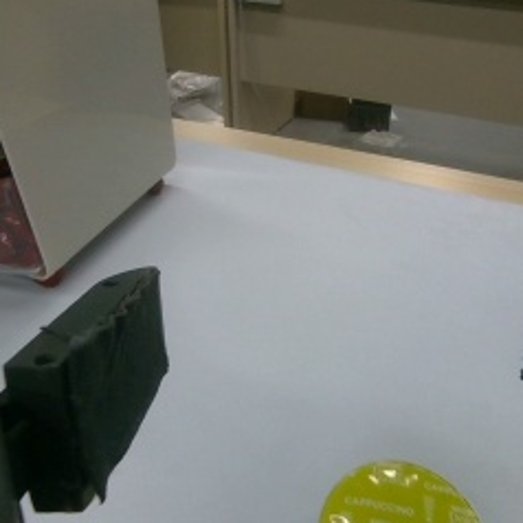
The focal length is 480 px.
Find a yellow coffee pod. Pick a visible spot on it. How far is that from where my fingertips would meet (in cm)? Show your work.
Where the fingertips would meet: pixel (338, 287), depth: about 11.2 cm
Yellow coffee pod: pixel (401, 495), depth: about 15.7 cm
Forward = object depth - fingertip depth = 15.7 - 11.2 = 4.5 cm
Right of the fingertips: about 2.4 cm
Down from the fingertips: about 7.1 cm
Straight-line distance = sqrt(forward^2 + right^2 + down^2) = sqrt(4.5^2 + 2.4^2 + 7.1^2) = 8.7 cm
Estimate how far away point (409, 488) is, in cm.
15.9
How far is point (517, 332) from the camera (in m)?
0.274
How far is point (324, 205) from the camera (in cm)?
38.0
